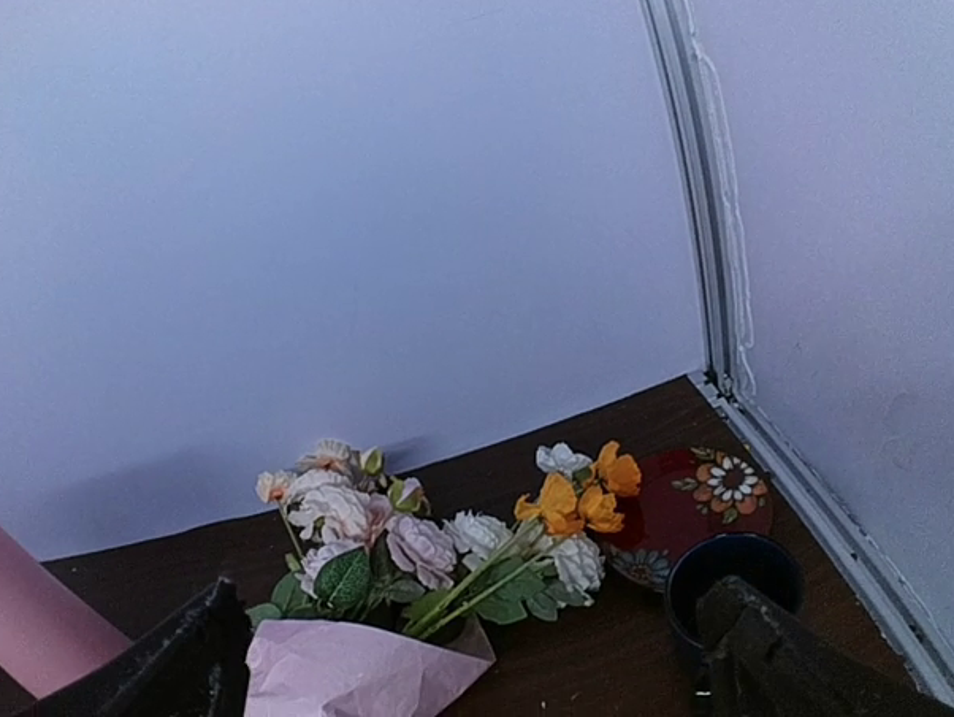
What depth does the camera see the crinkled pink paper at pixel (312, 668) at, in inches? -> 11.5
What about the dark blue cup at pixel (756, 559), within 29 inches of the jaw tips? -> Yes.
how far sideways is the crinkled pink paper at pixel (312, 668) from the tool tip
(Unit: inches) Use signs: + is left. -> 4.0
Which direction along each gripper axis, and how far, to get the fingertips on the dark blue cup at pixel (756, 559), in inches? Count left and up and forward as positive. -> (-7.3, -6.5, 5.9)
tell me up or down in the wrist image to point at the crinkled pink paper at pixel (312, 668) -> down
